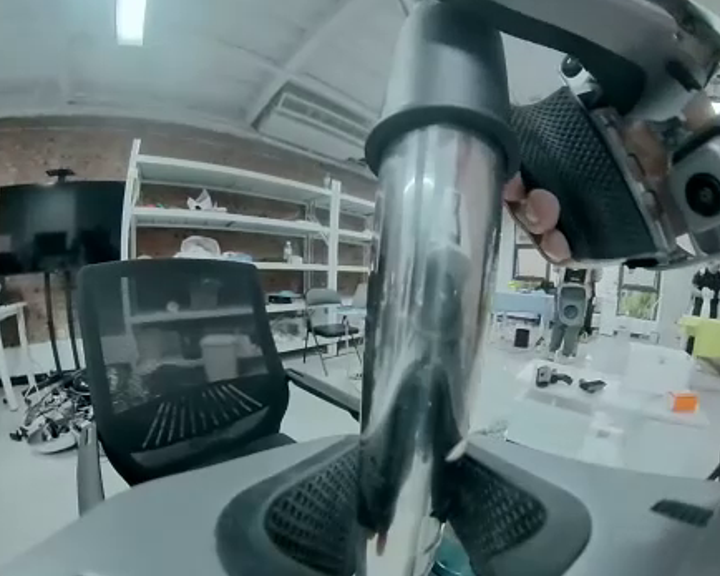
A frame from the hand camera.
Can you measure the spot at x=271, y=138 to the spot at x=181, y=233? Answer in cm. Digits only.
159
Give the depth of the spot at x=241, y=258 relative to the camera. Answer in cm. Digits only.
237
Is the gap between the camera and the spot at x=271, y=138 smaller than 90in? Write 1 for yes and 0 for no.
0
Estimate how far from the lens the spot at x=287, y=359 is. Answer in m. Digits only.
2.76
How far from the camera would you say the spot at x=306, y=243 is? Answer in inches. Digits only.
136
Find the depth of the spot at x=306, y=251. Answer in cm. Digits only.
345
